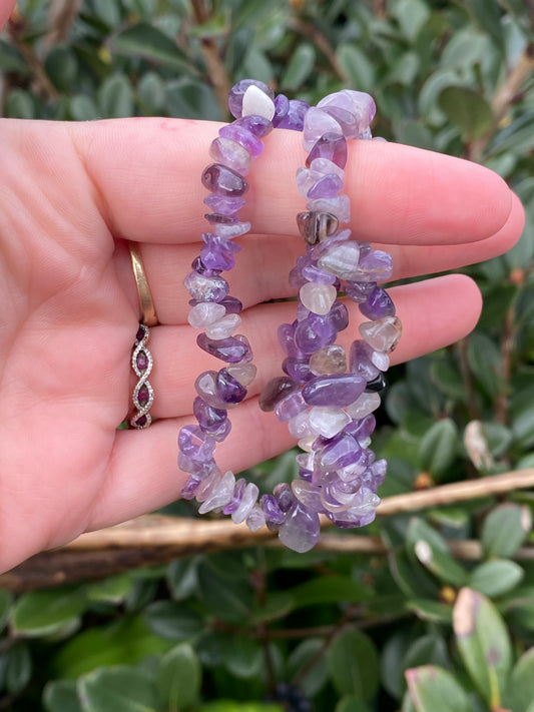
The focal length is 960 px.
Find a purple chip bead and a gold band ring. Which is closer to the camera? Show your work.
Purple chip bead: at (334, 390), depth ≈ 16.9 cm
Gold band ring: at (142, 287), depth ≈ 19.3 cm
Compare the depths: 16.9 < 19.3
Answer: purple chip bead
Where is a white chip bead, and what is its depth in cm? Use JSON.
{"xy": [328, 420], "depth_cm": 17.1}
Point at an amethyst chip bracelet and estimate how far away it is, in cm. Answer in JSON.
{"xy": [307, 343], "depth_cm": 17.3}
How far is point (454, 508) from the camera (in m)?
0.198
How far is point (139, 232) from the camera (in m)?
0.185
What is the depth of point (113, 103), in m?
0.232
